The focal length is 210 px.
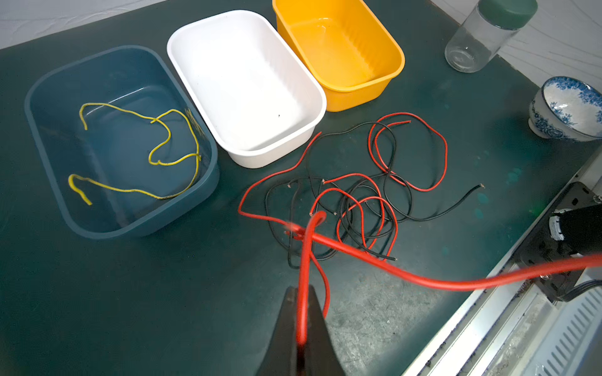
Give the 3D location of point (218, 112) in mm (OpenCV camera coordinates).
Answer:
(-130, -106, 351)

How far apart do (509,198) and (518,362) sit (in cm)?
21.1

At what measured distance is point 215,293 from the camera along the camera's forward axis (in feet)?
0.848

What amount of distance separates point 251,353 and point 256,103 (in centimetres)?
33.3

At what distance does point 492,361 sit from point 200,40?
0.585 metres

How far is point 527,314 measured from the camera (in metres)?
0.276

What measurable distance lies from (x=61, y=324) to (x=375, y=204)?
40.7 cm

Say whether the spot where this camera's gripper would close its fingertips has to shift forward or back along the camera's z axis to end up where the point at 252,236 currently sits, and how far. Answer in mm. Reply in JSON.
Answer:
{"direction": "forward", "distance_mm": 192}

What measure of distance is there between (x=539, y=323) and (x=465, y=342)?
10.5cm

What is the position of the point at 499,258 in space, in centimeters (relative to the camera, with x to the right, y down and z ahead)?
(29.0, 10.4, 30.3)

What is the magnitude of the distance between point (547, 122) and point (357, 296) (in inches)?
16.27

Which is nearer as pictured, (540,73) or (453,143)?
(453,143)

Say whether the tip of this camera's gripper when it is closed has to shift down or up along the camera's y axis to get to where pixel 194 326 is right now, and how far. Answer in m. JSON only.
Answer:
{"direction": "down", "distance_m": 0.107}

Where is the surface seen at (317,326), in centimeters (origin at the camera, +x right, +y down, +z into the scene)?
(0.7, 4.5, 6.9)

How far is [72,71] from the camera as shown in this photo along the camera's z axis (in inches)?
11.27

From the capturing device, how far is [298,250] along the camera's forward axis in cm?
28.4

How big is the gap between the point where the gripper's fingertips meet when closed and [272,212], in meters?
0.209

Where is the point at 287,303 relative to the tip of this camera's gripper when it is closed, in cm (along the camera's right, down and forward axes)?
(-0.3, -0.7, -1.3)

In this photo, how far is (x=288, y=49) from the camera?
12.87 inches

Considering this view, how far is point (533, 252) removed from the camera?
0.301m

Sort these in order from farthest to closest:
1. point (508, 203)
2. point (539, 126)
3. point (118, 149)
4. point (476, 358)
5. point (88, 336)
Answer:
1. point (539, 126)
2. point (508, 203)
3. point (118, 149)
4. point (476, 358)
5. point (88, 336)

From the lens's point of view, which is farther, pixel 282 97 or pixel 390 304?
pixel 282 97

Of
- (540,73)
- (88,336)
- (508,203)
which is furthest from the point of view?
(540,73)

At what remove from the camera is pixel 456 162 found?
35.6 centimetres

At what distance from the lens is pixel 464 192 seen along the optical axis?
337 millimetres

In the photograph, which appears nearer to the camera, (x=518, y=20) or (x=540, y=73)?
(x=518, y=20)

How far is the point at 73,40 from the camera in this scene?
1.274ft
